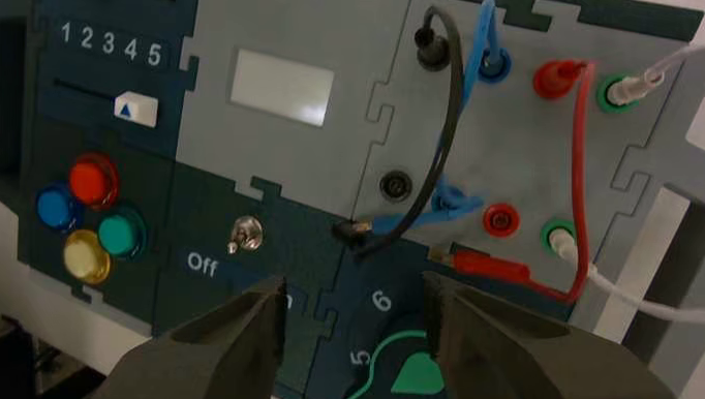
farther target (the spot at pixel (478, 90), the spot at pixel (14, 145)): the spot at pixel (14, 145)
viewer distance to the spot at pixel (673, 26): 16.1 cm
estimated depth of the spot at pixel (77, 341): 38.7 cm
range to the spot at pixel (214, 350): 8.3 cm
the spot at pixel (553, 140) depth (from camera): 17.7 cm
